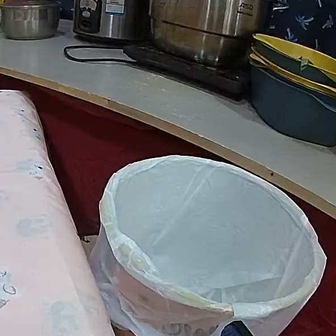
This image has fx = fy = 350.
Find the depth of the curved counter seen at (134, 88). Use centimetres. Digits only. 64.1
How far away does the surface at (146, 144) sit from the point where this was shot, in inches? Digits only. 27.2
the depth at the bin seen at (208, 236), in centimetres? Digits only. 51.3
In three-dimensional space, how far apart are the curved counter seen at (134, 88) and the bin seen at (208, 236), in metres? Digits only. 0.300
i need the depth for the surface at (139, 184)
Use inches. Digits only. 17.3
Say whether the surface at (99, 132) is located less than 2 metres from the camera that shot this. Yes.
